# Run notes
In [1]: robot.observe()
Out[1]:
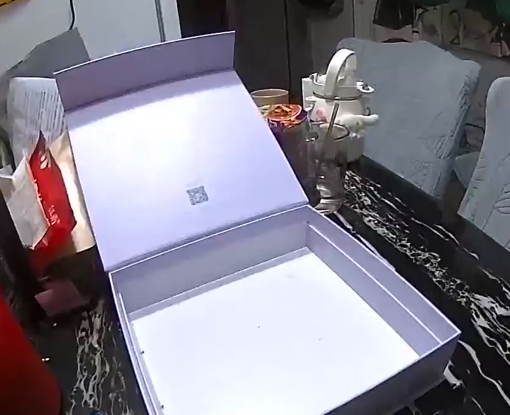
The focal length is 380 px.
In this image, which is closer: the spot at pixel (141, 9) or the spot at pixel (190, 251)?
the spot at pixel (190, 251)
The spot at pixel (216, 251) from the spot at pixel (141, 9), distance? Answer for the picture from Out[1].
approximately 81.0 cm
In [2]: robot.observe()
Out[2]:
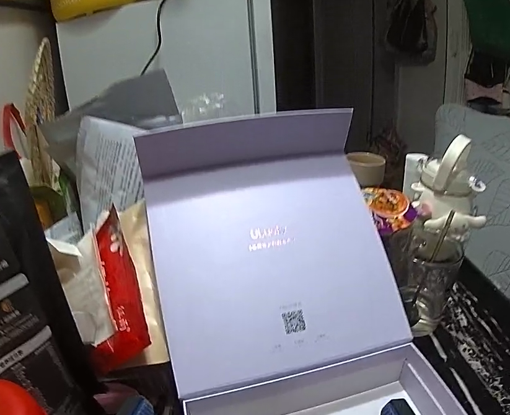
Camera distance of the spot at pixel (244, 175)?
approximately 39.6 cm
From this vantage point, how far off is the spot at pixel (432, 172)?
approximately 50.7 cm
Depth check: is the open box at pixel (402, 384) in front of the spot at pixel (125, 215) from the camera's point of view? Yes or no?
yes
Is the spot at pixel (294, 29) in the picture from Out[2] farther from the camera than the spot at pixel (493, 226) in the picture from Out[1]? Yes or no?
yes
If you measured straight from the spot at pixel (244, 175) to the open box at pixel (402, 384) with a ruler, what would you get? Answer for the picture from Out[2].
approximately 27.0 cm
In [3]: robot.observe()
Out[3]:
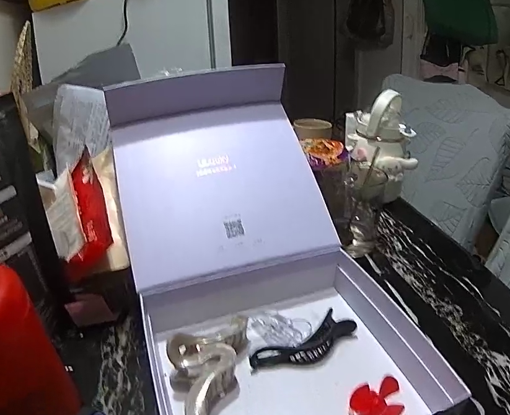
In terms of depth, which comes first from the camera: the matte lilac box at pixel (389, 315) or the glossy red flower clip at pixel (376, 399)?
the glossy red flower clip
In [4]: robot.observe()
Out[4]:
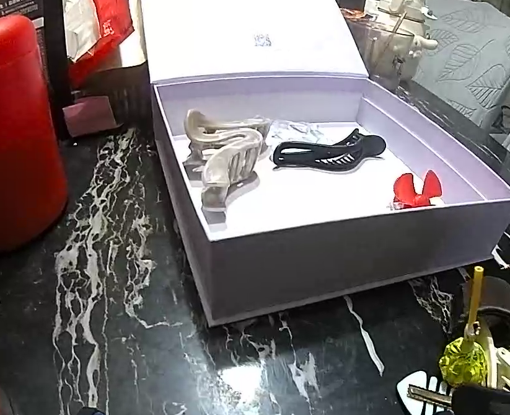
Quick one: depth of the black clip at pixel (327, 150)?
approximately 31.6 cm
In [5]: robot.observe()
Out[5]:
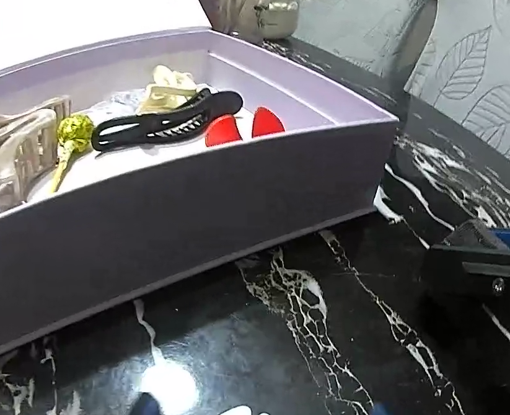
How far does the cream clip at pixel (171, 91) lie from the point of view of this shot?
approximately 25.6 cm
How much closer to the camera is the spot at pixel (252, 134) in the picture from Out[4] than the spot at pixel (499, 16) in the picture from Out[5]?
11.8 cm
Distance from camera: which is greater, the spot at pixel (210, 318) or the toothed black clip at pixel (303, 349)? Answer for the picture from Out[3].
the spot at pixel (210, 318)
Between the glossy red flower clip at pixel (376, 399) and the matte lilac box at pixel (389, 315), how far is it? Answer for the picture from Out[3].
approximately 9.2 cm
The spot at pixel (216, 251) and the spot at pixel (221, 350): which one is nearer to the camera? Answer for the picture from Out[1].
the spot at pixel (221, 350)
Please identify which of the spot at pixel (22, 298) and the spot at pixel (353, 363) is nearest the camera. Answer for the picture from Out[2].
the spot at pixel (22, 298)
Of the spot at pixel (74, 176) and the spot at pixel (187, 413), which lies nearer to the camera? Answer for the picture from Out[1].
the spot at pixel (187, 413)
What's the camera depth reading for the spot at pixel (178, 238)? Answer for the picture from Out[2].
approximately 35.2 cm
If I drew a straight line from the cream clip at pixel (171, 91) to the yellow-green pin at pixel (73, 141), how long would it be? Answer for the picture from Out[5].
approximately 7.5 cm
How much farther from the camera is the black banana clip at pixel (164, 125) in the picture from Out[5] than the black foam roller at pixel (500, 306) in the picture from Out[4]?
7.9 cm
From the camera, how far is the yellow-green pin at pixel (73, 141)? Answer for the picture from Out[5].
approximately 22.6 cm
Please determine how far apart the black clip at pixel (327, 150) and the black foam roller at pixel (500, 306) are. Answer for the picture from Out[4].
approximately 19.0 cm
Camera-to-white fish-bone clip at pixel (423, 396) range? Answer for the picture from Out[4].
approximately 15.8 cm
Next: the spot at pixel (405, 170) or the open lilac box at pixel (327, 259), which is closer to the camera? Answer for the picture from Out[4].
the open lilac box at pixel (327, 259)
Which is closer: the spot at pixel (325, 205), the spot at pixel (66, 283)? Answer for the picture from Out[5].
the spot at pixel (66, 283)
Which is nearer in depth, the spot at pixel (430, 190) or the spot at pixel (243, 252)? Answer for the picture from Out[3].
the spot at pixel (243, 252)
